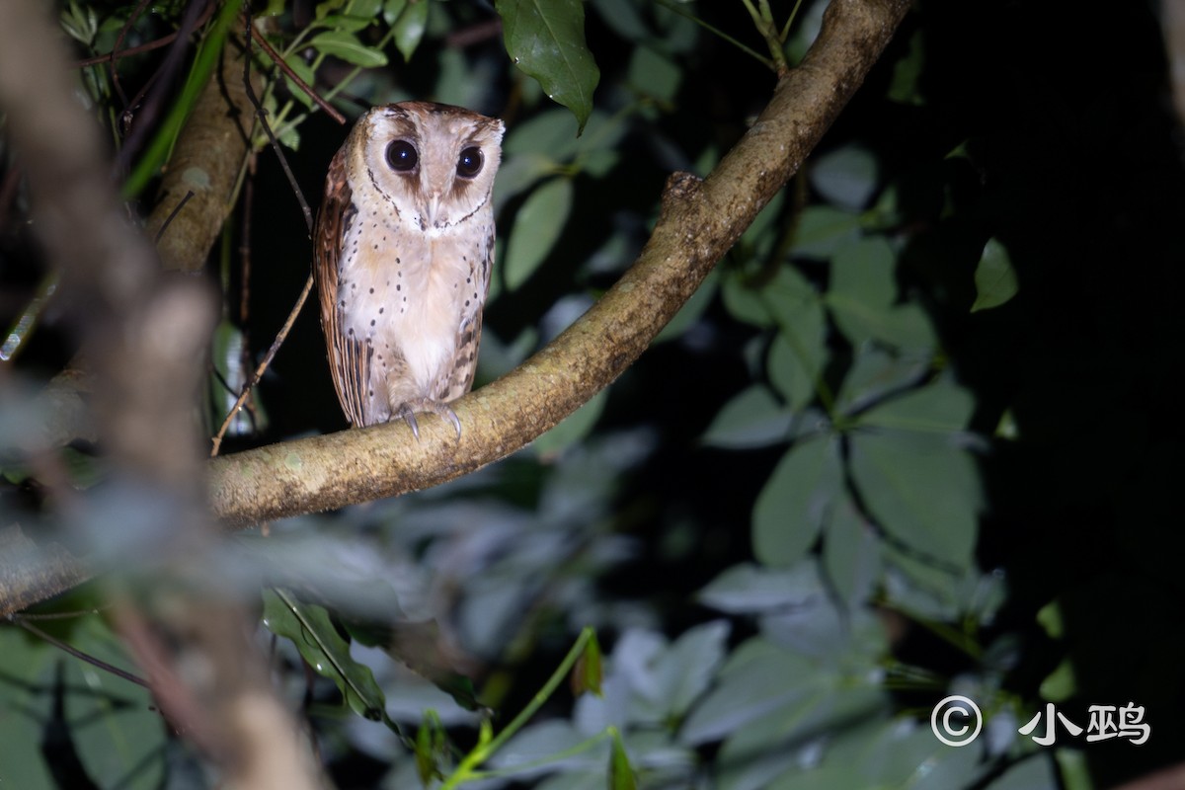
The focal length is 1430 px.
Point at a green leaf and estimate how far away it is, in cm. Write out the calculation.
Position in the image: (919, 492)
Opposite edges: (858, 432), (973, 548)
Span in the image = √((973 − 858)² + (548 − 432)²) = 163 px
Physical span ≈ 12.0 cm
Distance = focal length × physical span / span in the image = 1430 × 12.0 / 163 = 105.3 cm
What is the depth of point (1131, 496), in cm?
98.3
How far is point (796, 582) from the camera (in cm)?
116.3
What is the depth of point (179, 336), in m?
0.458
